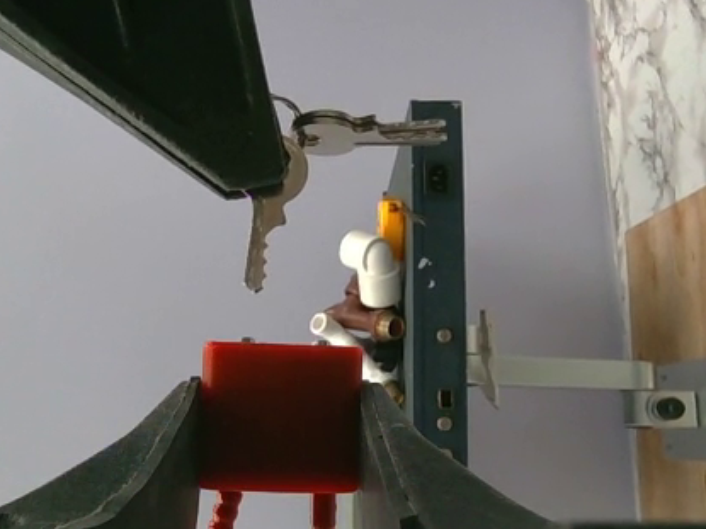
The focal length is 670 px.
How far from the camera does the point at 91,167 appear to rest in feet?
2.730

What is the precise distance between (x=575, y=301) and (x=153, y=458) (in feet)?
2.767

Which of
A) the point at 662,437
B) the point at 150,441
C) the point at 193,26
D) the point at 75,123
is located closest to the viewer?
the point at 150,441

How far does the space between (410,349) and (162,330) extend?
1.209 ft

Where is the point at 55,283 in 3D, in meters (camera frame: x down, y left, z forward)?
(0.022, 0.359, 0.781)

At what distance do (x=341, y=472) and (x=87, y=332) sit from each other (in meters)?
0.710

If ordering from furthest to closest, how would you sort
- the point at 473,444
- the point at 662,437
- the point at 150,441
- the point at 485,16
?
1. the point at 485,16
2. the point at 473,444
3. the point at 662,437
4. the point at 150,441

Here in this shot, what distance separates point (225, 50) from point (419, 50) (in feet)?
2.887

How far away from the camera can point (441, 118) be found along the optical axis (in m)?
0.572

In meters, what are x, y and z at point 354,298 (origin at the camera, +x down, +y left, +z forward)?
(0.032, -0.001, 0.617)

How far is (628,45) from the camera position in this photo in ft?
2.924

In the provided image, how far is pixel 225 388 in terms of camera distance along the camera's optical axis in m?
0.132

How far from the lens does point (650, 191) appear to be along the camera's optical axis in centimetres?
81.6

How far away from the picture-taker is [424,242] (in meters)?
0.549

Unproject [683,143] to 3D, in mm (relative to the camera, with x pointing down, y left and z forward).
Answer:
(-130, -359, 757)

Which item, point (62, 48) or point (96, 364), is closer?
point (62, 48)

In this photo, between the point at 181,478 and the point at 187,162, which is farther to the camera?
the point at 187,162

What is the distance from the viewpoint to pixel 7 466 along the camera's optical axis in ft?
2.331

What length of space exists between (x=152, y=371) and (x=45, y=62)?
68.1 centimetres

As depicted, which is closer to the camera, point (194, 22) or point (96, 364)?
point (194, 22)

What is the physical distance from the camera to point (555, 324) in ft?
2.829

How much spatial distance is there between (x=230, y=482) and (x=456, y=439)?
1.327ft

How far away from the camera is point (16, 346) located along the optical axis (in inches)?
29.58
